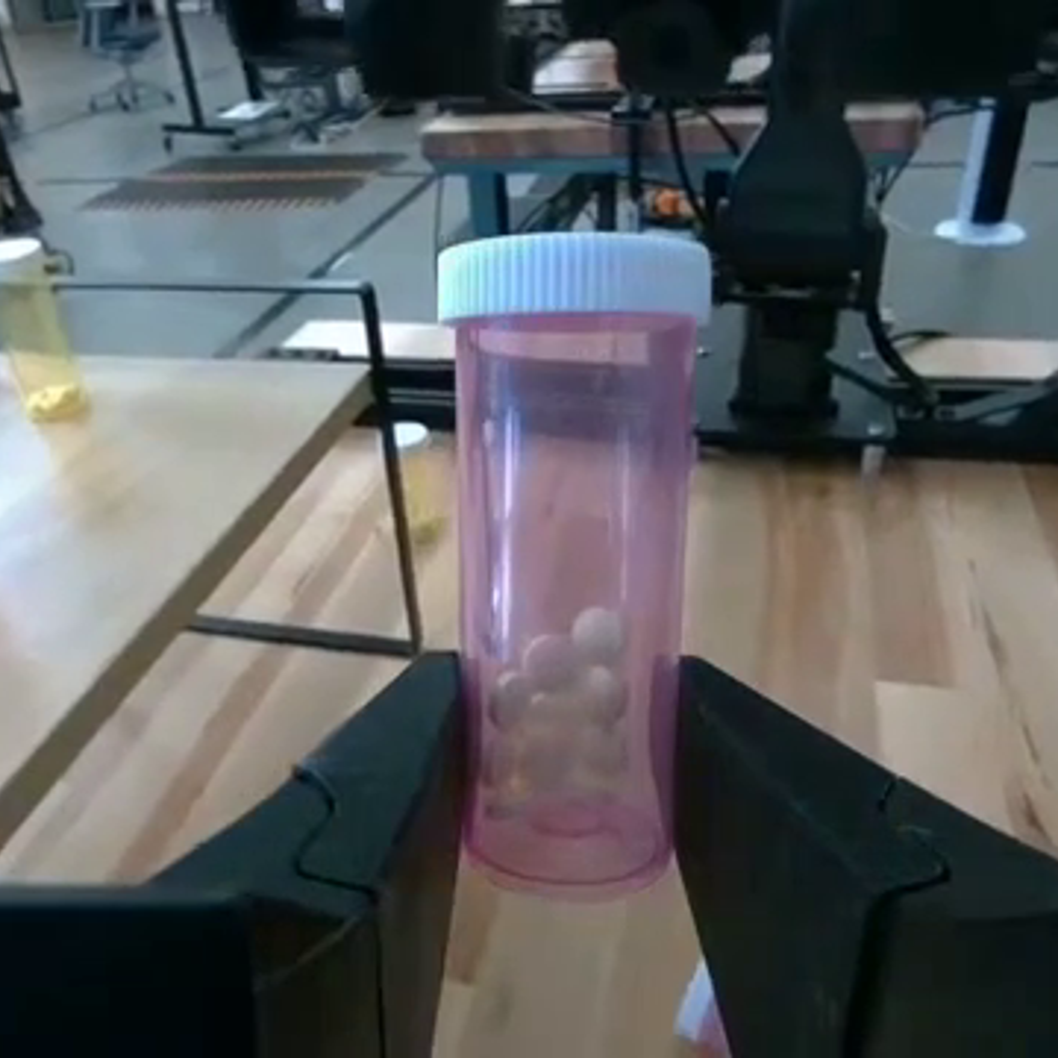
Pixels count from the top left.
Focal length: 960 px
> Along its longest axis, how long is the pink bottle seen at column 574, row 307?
6.4 centimeters
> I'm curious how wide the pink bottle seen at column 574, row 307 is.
2.2 centimeters
